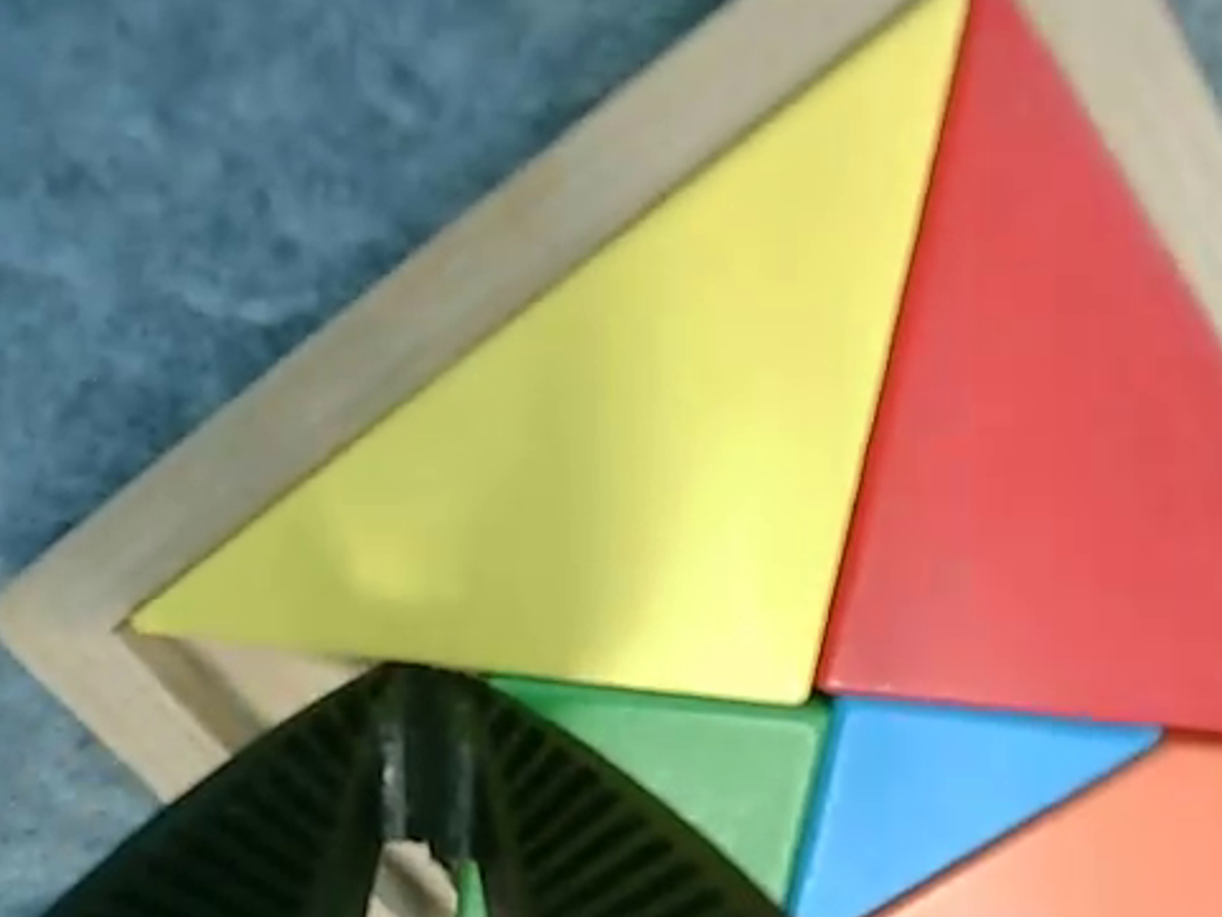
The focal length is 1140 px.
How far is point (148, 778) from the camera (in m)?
0.123
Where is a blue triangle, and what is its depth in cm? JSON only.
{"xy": [920, 783], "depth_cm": 12.0}
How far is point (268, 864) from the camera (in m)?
0.093
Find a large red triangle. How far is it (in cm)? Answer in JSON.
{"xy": [1073, 534], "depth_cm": 11.2}
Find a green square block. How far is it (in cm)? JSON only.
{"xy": [727, 763], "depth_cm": 11.9}
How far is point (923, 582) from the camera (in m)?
0.113
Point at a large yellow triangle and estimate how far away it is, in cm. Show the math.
Pixel: (611, 501)
Edge pixels: (543, 297), (816, 647)
Span in pixels = sqrt((816 - 543)**2 + (647 - 297)**2) = 444 px
Real span ~ 4.5 cm
Depth = focal length * real span / span in pixels = 1140 * 4.5 / 444 = 11.6 cm
